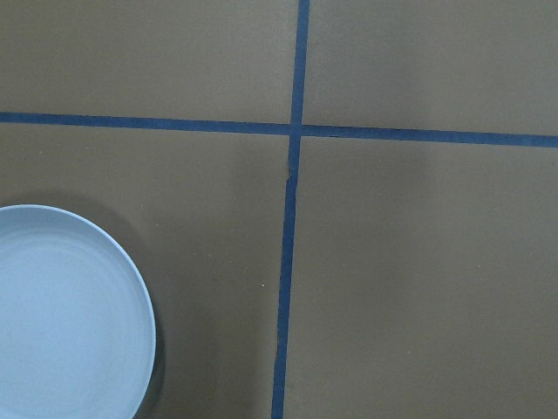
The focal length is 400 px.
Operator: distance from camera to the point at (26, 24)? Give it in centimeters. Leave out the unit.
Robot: 39.2
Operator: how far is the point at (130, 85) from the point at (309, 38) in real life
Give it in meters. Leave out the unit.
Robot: 0.174
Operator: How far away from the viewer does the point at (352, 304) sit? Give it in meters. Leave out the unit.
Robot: 0.357
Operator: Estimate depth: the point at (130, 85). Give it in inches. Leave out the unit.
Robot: 15.0
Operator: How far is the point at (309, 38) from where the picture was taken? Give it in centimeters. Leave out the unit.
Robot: 37.4
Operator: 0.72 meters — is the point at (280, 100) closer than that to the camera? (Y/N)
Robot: Y
